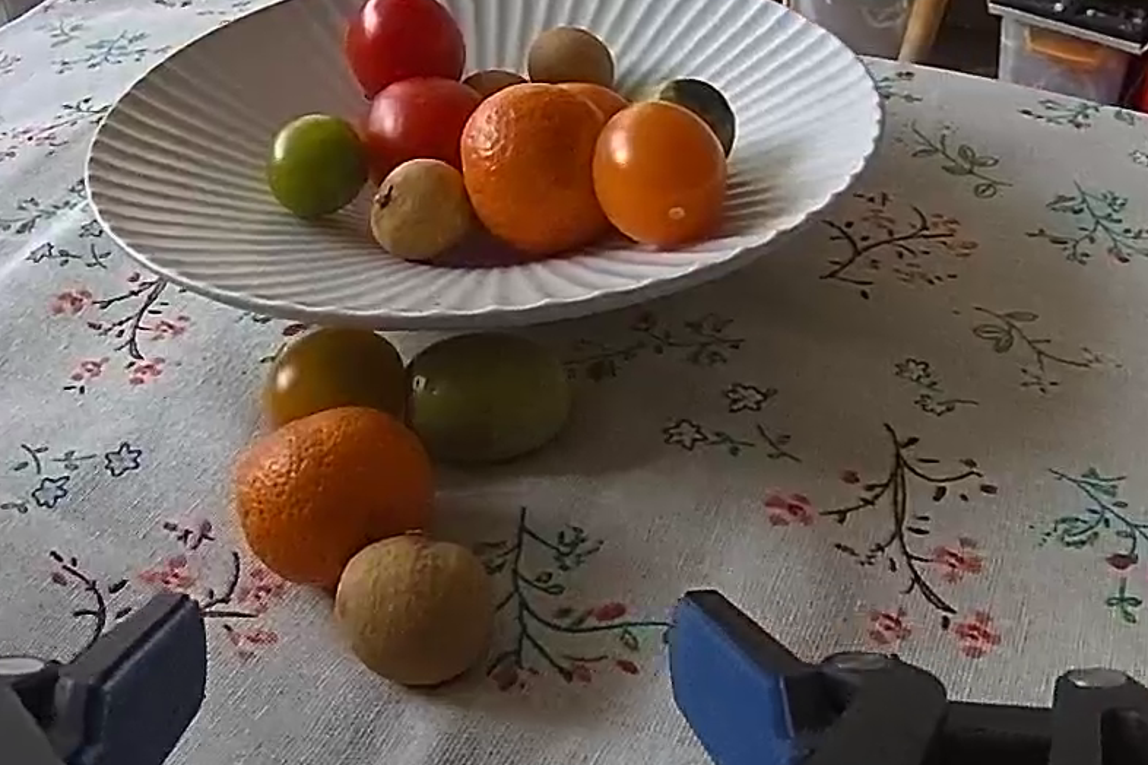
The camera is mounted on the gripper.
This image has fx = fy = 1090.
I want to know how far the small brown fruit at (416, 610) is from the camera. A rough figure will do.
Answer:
18 centimetres.
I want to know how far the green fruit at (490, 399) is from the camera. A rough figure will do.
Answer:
22 centimetres.
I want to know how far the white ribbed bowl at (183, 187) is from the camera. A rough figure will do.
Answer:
28 centimetres.
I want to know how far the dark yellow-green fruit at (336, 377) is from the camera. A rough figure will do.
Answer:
23 centimetres.
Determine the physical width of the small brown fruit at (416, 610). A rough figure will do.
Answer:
3 centimetres.
